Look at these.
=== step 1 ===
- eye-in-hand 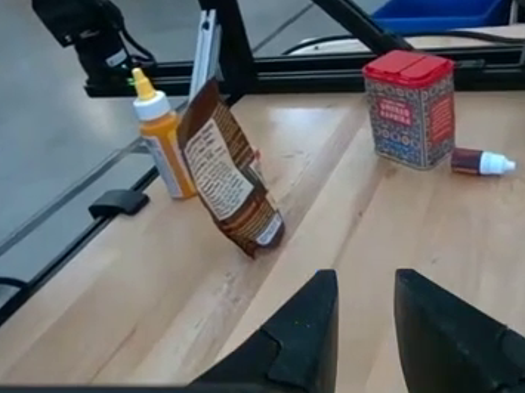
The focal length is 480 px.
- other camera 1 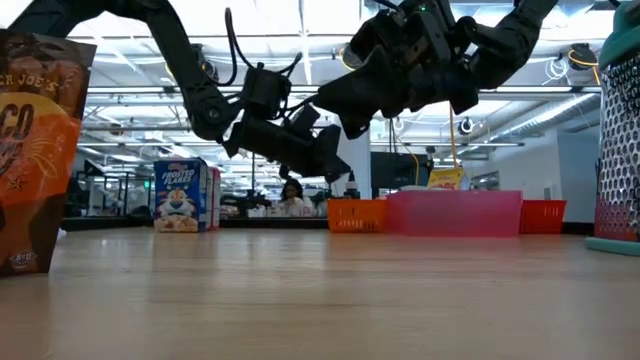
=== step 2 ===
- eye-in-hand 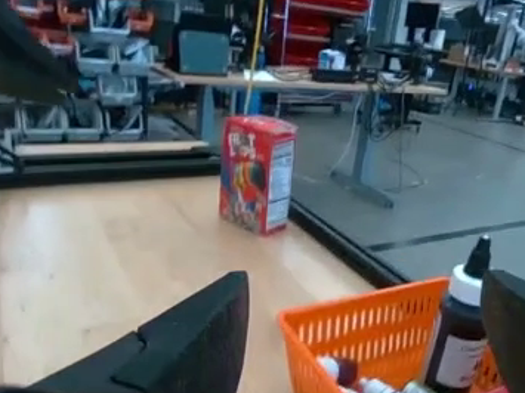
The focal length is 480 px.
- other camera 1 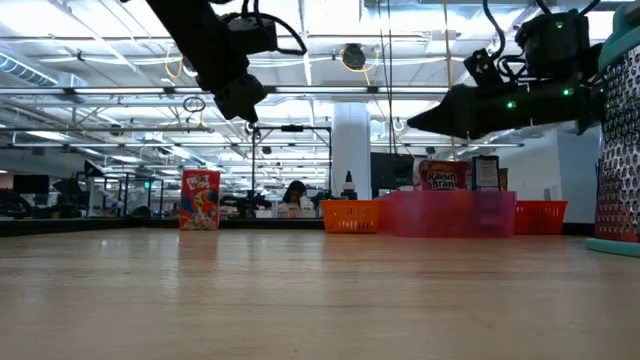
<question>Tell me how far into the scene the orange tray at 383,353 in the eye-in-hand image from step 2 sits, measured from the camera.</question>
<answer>Around 35 cm.</answer>
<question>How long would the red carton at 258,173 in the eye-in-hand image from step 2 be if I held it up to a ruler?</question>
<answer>It's about 13 cm long.</answer>
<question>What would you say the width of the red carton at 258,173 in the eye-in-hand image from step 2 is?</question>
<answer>About 8 cm across.</answer>
